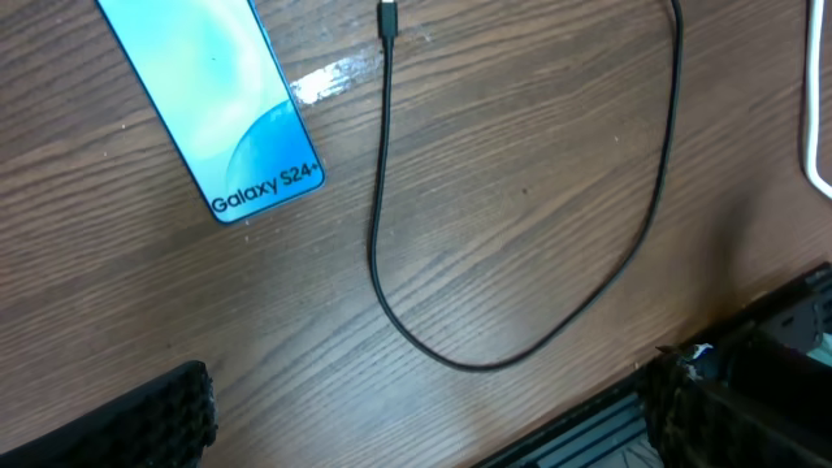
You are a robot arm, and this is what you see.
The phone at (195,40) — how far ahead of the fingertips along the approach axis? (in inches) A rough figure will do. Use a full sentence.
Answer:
The gripper's remaining advance to be level with the phone at (195,40) is 7 inches.
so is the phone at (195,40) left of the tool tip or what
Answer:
yes
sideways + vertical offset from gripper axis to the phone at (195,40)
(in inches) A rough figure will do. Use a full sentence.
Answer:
To line the gripper up with the phone at (195,40) in its own frame, it should move 5 inches to the left and 3 inches up.
